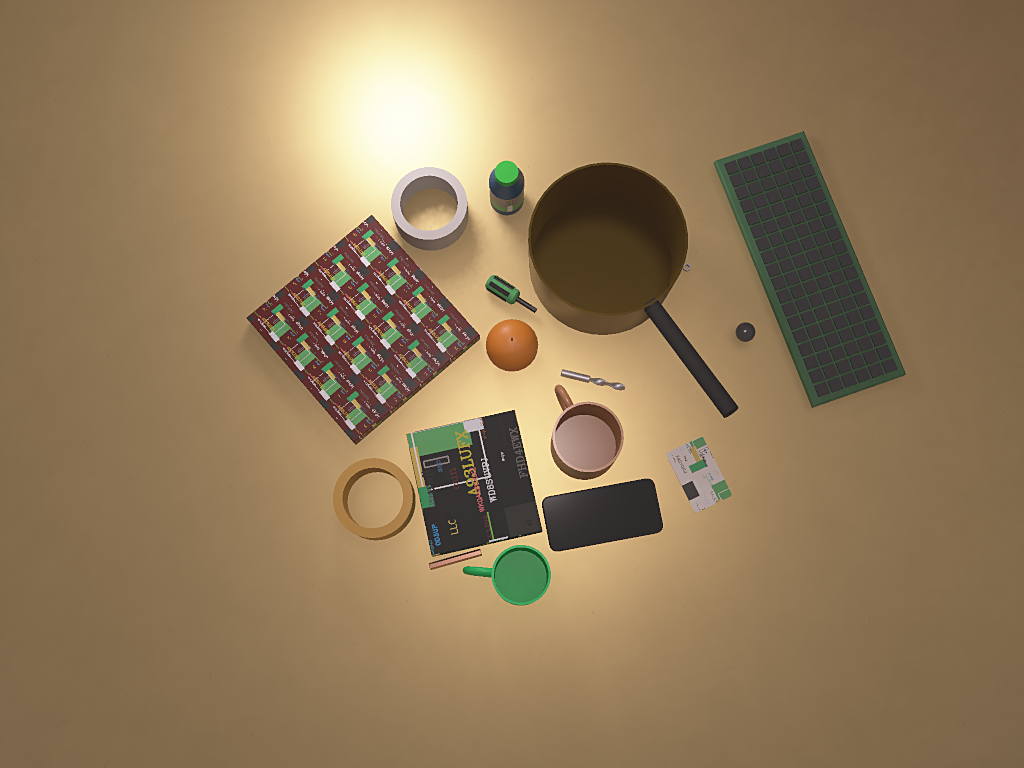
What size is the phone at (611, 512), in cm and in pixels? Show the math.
Physical span ≈ 14.6 cm
Opposite edges: (546, 525), (658, 504)
Apparent span = √((658 - 546)² + (525 - 504)²) = 114 px
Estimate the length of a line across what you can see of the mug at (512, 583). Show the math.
Physical span ≈ 6.9 cm
Opposite edges: (500, 554), (522, 605)
Apparent span = √((522 - 500)² + (605 - 554)²) = 56 px
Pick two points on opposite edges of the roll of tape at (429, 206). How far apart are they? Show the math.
Physical span ≈ 10.9 cm
Opposite edges: (429, 167), (429, 250)
Apparent span = 250 - 167 = 83 px
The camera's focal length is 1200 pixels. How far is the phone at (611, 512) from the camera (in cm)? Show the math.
Distance from the camera = focal length · physical span / apparent span = 1200 · 14.6 / 114 = 153.7 cm
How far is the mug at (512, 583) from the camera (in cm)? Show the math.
Distance from the camera = focal length · physical span / apparent span = 1200 · 6.9 / 56 = 147.9 cm
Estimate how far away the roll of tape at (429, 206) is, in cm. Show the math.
Distance from the camera = focal length · physical span / apparent span = 1200 · 10.9 / 83 = 157.6 cm
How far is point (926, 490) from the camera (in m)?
1.556
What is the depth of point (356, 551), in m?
1.541
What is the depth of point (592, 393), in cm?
158.0
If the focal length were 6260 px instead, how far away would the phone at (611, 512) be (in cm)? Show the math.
Distance from the camera = focal length · physical span / apparent span = 6260 · 14.6 / 114 = 801.7 cm
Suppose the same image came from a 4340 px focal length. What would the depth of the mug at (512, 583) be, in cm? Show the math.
Distance from the camera = focal length · physical span / apparent span = 4340 · 6.9 / 56 = 534.8 cm
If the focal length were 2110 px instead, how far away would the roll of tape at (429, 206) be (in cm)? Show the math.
Distance from the camera = focal length · physical span / apparent span = 2110 · 10.9 / 83 = 277.1 cm
